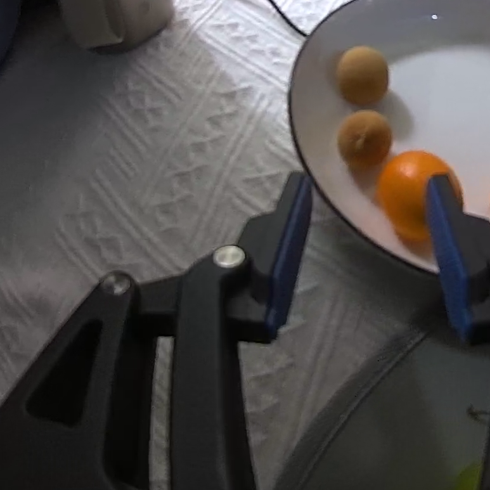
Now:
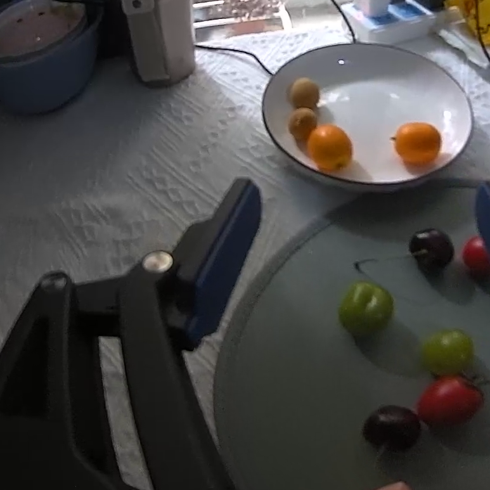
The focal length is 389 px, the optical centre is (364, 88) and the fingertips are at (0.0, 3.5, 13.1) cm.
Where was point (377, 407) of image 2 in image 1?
out of view
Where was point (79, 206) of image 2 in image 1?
out of view
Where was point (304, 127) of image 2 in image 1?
[370, 151]
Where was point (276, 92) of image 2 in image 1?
[313, 68]
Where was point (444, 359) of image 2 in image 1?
out of view
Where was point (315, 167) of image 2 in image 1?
[389, 236]
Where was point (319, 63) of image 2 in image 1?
[385, 18]
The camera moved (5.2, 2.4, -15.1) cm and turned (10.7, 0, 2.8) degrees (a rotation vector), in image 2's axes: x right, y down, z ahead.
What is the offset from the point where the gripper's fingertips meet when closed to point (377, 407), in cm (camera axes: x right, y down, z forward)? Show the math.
In image 1: out of view, so can't triangulate
Depth ≈ 15.9 cm
Right of the camera ≈ 0.7 cm
Down from the camera ≈ 17.5 cm
From the fingertips = (right, down, depth) − fingertips = (0.7, 17.5, 15.9) − (0.0, 3.5, 13.1) = (0.7, 14.0, 2.8) cm
Between the fingers? no
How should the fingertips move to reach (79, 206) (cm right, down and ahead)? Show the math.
In image 1: out of view, so can't triangulate
Depth ≈ 22.7 cm
Right of the camera ≈ -21.8 cm
Down from the camera ≈ 9.0 cm
From the fingertips = (right, down, depth) − fingertips = (-21.8, 9.0, 22.7) − (0.0, 3.5, 13.1) = (-21.8, 5.5, 9.6) cm
Between the fingers? no
